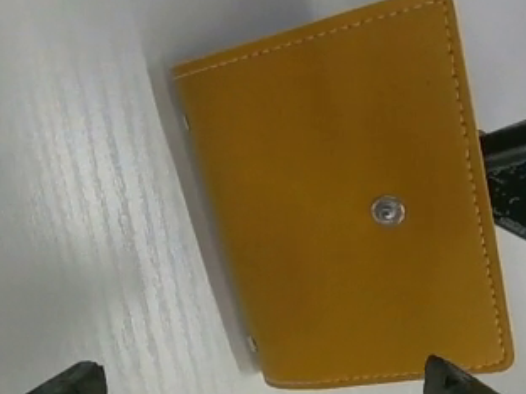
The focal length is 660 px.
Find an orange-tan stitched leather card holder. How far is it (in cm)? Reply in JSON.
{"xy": [334, 132], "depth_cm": 17.4}
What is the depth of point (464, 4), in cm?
25.1
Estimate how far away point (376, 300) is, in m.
0.189
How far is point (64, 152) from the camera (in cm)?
17.9
